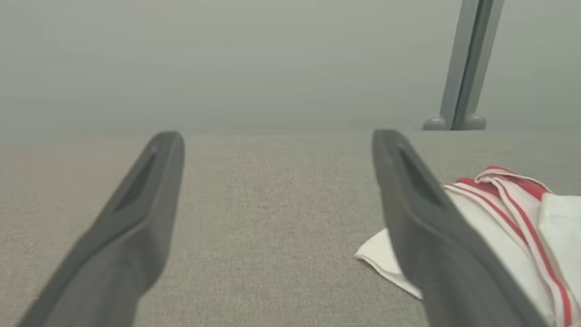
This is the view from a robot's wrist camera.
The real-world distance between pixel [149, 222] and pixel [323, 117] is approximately 730 millimeters.
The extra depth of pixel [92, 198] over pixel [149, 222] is 309 millimeters.
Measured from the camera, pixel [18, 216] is 372 millimeters away.
